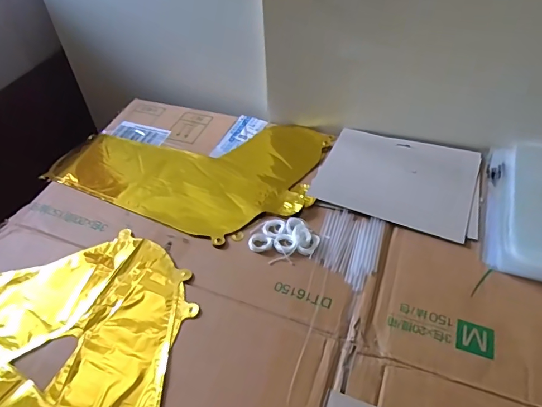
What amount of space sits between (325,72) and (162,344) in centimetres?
46.6

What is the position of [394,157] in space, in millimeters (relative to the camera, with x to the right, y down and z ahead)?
(173, -65, 624)

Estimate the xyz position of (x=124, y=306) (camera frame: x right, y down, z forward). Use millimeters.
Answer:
(-166, 117, 468)

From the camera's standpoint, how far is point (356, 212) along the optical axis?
1.814 ft

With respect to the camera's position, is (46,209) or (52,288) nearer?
(52,288)

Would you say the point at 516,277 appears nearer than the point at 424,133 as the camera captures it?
Yes

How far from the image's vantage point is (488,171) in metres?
0.596

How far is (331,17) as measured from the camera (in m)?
0.632

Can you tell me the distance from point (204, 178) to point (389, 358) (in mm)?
337

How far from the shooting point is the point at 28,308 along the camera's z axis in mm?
469

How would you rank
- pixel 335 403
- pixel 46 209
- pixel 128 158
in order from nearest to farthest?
1. pixel 335 403
2. pixel 46 209
3. pixel 128 158

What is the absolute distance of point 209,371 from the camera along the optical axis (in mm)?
420

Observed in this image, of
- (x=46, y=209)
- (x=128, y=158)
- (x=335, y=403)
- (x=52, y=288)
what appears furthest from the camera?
(x=128, y=158)

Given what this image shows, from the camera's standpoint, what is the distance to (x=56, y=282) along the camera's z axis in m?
0.490

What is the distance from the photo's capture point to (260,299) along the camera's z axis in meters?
0.477

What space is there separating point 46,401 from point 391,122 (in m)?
0.605

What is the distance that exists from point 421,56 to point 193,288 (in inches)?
19.14

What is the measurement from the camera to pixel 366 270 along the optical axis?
494 mm

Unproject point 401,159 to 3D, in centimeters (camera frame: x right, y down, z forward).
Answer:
(18.3, -6.3, 62.2)

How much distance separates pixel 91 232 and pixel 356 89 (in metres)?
0.455

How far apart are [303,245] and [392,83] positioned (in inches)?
12.94

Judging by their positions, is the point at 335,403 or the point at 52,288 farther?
the point at 52,288

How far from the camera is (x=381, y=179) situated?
0.591 m
